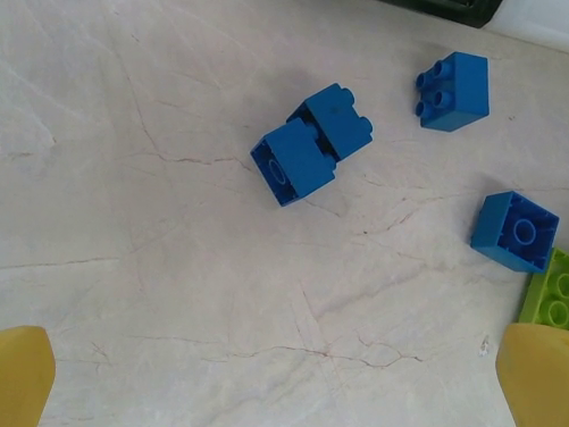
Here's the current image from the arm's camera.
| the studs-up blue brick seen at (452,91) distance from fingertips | 6.9 inches |
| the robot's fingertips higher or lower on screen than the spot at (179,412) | higher |
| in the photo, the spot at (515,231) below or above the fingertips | above |
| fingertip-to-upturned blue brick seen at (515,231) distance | 7.1 inches |
